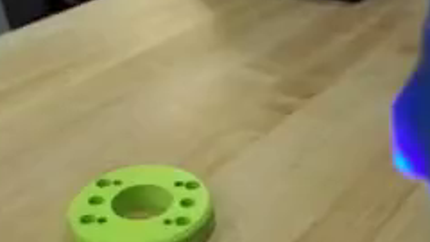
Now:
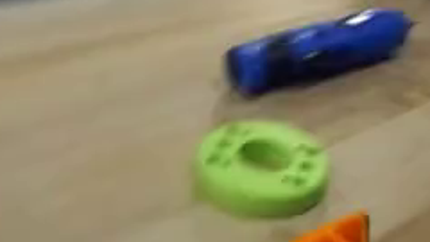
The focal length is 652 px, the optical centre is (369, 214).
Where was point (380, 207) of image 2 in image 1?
[274, 224]
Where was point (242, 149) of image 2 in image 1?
[116, 201]
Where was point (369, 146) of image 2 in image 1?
[253, 163]
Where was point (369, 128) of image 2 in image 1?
[250, 144]
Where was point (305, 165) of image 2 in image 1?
[186, 202]
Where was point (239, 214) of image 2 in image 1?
out of view
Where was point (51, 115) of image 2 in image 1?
out of view
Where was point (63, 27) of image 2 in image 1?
out of view
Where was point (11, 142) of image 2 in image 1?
out of view
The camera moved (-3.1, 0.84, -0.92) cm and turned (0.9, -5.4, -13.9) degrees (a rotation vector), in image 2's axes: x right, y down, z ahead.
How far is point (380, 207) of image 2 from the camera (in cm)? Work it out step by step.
Match in image 1: (274, 224)
Lens distortion: small
Corrected for the turn = (274, 224) rotated by (-0.9, 5.4, 13.9) degrees = (335, 218)
Disparity in x = 335 - 380 = -45 px
Pixels from centre = 335 - 369 = -34 px
Depth = (focal length * move right - pixels from centre * move ahead) / disparity = (652 * (-3.1) - (-34) * (-0.92)) / (-45) = (-2021.2 - 31.28) / (-45) = -2052.48 / (-45) = 45.6 cm
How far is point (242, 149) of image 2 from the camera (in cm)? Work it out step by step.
Match in image 1: (116, 201)
Lens distortion: small
Corrected for the turn = (116, 201) rotated by (-0.9, 5.4, 13.9) degrees = (193, 160)
Disparity in x = 193 - 242 = -49 px
Pixels from centre = 193 - 369 = -176 px
Depth = (focal length * move right - pixels from centre * move ahead) / disparity = (652 * (-3.1) - (-176) * (-0.92)) / (-49) = (-2021.2 - 161.92) / (-49) = -2183.12 / (-49) = 44.6 cm
